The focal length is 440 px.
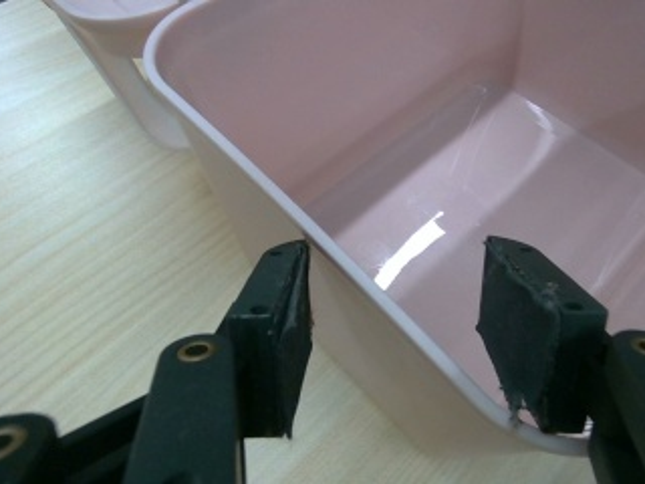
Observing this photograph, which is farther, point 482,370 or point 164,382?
point 482,370

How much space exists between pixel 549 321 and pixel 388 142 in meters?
0.207

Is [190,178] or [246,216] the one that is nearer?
[246,216]

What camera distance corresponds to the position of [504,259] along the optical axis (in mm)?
84

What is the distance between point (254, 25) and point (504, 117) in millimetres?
176

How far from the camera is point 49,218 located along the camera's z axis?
0.256 metres

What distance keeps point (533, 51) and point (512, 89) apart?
29 millimetres

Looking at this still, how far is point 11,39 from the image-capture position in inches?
13.34

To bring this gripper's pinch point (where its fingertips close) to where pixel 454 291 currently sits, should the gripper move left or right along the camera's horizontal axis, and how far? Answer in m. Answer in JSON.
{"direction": "right", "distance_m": 0.046}

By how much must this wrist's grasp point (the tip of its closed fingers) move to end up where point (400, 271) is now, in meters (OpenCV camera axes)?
(0.020, 0.009, 0.112)

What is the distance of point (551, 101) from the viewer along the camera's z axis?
0.266 metres

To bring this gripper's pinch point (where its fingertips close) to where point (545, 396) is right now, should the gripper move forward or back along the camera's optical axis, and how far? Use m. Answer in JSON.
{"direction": "back", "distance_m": 0.042}

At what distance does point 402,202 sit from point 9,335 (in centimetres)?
20.8

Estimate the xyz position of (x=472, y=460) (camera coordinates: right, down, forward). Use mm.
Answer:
(63, 92, 178)

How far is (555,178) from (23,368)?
0.967 ft

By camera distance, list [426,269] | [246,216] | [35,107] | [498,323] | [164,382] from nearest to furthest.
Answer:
1. [164,382]
2. [498,323]
3. [246,216]
4. [426,269]
5. [35,107]

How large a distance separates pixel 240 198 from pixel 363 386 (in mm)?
101

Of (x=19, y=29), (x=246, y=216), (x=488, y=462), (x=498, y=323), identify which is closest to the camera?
(x=498, y=323)

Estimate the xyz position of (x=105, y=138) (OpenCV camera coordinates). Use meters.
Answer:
(-0.135, -0.065, 0.285)

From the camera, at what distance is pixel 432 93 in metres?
0.263

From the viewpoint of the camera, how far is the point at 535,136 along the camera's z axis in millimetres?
264

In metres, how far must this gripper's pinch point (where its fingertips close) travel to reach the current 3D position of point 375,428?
0.108

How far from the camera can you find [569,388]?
6.8 centimetres

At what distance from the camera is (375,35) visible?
0.693 feet

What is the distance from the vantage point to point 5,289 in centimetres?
23.6

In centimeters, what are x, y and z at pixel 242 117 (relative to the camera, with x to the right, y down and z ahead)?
(-3.3, -5.2, 18.6)

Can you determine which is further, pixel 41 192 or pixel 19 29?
pixel 19 29
